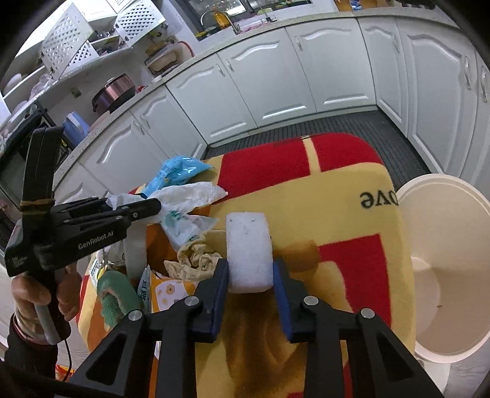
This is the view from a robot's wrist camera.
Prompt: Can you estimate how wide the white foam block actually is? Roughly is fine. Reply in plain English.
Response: I'd say 29 millimeters.

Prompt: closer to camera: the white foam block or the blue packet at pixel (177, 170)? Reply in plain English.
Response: The white foam block is the nearer one.

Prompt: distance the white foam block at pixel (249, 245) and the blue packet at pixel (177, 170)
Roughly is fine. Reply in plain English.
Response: It comes to 200 millimeters.

